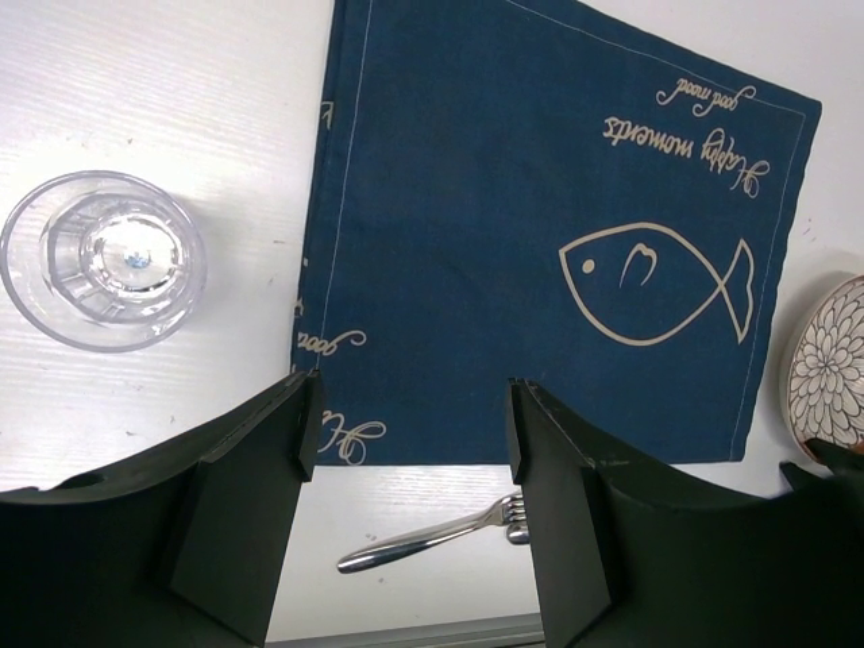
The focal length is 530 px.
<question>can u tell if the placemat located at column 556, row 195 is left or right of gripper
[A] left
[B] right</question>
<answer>[B] right</answer>
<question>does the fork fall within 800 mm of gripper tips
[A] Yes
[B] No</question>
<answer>[A] Yes</answer>
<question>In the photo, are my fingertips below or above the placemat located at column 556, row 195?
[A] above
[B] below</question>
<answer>[B] below</answer>
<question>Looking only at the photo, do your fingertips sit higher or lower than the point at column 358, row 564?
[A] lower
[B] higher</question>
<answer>[B] higher</answer>
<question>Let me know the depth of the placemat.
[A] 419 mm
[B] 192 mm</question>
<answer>[A] 419 mm</answer>
